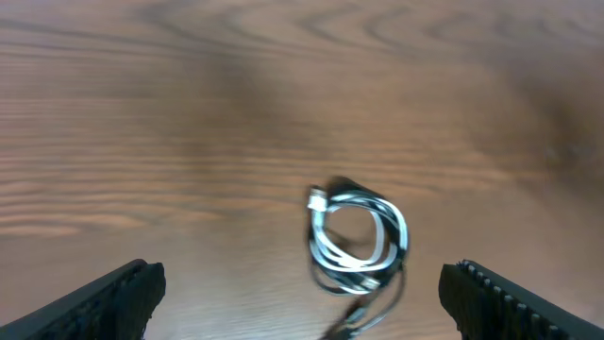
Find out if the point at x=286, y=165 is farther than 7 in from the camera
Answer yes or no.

yes

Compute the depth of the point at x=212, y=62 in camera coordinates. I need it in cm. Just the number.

37.4

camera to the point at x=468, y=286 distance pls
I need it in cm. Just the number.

8.0

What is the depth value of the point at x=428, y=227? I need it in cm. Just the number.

38.5

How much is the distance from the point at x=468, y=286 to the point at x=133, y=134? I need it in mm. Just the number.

348

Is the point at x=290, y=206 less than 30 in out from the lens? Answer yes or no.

yes

